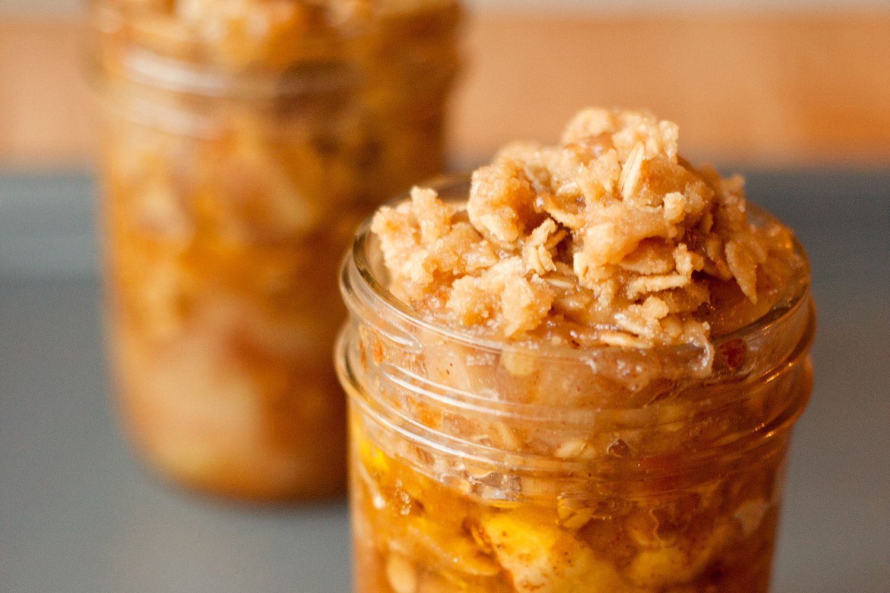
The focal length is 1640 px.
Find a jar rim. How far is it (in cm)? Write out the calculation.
Location: (547, 350)
Endpoints: (341, 272), (793, 315)
Size in the image = sqrt((793 - 341)^2 + (315 - 272)^2) = 454 px
Physical size: about 6.7 cm
Depth = focal length * physical size / size in the image = 1640 * 6.7 / 454 = 24.2 cm
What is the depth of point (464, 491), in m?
0.243
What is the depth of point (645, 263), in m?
0.233
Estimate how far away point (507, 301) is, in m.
0.232
